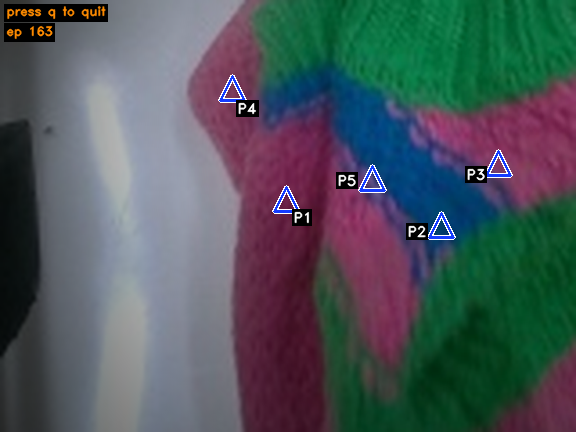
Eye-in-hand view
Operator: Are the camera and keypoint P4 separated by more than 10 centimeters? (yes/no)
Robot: Yes.
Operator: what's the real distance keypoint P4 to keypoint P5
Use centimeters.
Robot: ~4.4 centimeters.
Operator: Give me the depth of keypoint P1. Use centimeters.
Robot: ~15.2 centimeters.
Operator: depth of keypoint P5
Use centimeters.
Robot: ~13.9 centimeters.
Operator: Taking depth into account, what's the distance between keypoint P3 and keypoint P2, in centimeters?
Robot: ~1.6 centimeters.
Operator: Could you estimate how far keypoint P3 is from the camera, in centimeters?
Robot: ~14.1 centimeters.
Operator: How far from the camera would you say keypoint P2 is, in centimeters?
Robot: ~13.7 centimeters.
